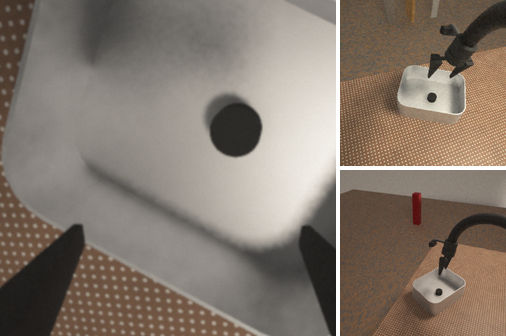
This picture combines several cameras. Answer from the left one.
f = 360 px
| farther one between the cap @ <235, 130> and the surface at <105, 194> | surface at <105, 194> |
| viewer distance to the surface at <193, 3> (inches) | 10 |
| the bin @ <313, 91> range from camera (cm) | 25 |
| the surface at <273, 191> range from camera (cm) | 28 |
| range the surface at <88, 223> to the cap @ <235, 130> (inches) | 5 |
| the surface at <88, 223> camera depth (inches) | 10 |
